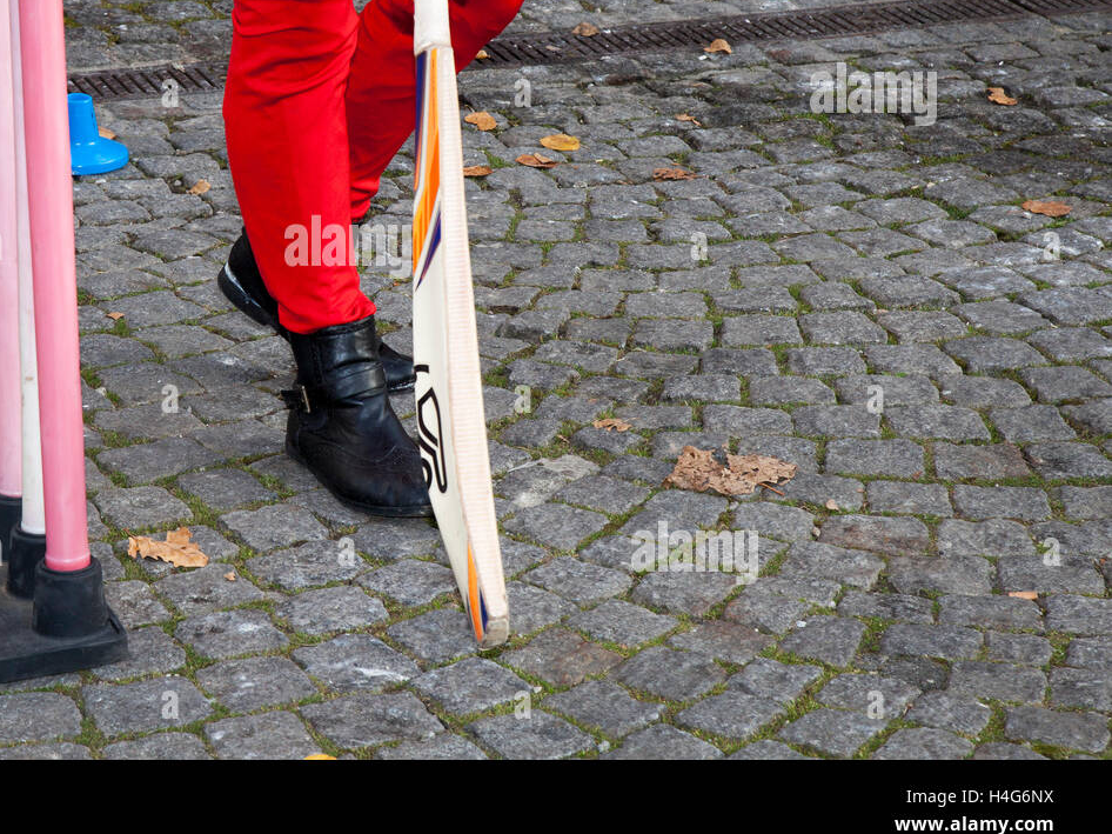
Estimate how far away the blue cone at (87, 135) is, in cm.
513.3
